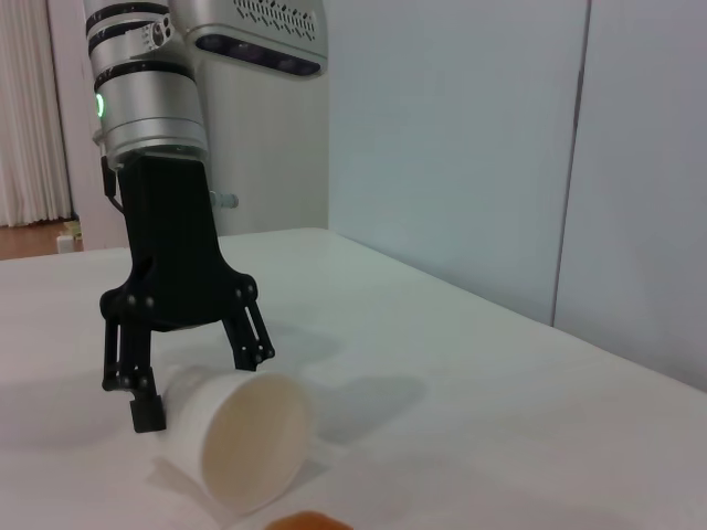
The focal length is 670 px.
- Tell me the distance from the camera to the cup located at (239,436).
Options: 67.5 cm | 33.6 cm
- 33.6 cm
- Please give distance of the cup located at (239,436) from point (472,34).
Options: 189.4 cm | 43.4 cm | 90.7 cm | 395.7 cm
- 43.4 cm
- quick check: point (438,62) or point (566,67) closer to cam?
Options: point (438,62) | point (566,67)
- point (566,67)
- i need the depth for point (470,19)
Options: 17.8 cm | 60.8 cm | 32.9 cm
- 60.8 cm
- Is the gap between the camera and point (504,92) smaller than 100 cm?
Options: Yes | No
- Yes
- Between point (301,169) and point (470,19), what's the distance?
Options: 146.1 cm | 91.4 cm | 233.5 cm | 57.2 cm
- 57.2 cm
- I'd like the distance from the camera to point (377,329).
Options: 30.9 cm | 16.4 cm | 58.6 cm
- 58.6 cm
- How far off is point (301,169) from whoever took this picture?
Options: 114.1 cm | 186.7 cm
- 114.1 cm
